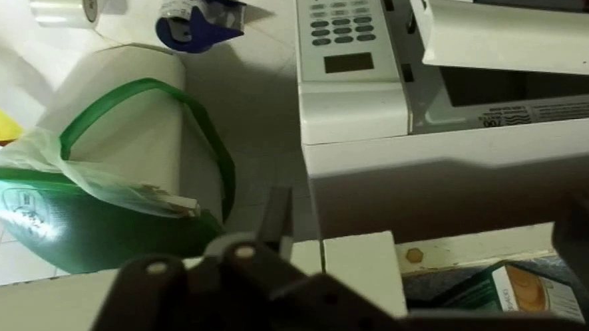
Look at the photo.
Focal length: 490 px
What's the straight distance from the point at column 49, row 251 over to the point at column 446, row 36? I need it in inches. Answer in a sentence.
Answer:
The actual distance between the point at column 49, row 251 and the point at column 446, row 36 is close to 18.0 in.
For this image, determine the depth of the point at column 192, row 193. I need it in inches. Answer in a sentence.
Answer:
Looking through the camera, the point at column 192, row 193 is about 21.2 in away.
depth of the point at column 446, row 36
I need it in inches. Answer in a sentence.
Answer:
The point at column 446, row 36 has a depth from the camera of 11.6 in.
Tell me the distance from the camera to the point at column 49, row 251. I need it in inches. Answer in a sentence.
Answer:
In camera coordinates, the point at column 49, row 251 has a depth of 21.1 in.
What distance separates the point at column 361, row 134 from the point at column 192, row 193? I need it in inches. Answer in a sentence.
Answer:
The distance of the point at column 361, row 134 from the point at column 192, row 193 is about 9.6 in.
